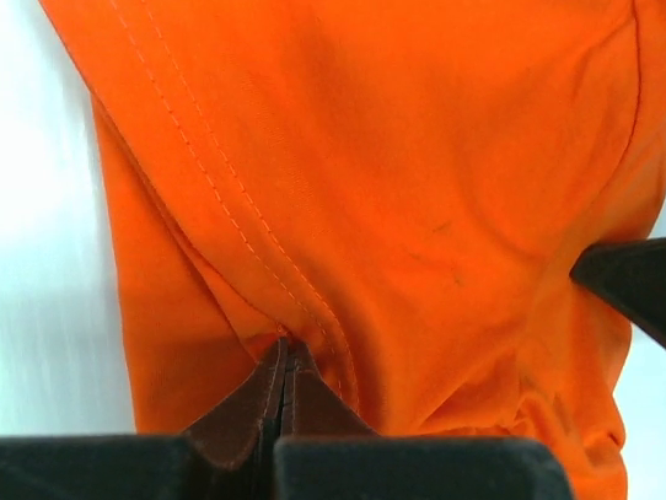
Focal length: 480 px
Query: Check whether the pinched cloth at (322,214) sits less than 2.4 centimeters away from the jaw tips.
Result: No
